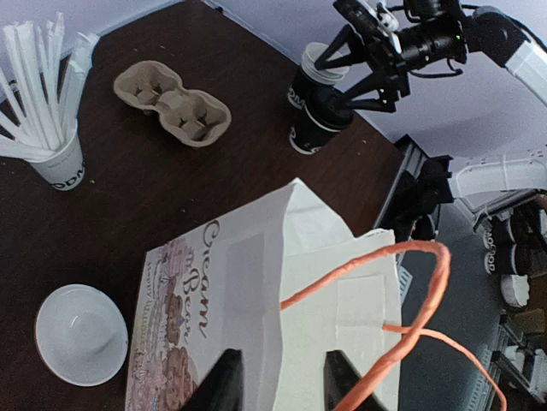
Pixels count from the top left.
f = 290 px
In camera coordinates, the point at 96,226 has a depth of thirty-five centimetres.
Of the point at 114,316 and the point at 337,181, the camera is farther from the point at 337,181.
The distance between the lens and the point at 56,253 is thirty-one centimetres.
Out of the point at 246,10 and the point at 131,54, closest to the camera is the point at 131,54.
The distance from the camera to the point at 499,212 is sixty-four centimetres.
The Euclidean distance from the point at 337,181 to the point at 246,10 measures fifty-three centimetres.
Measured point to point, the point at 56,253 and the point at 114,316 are fourteen centimetres apart.
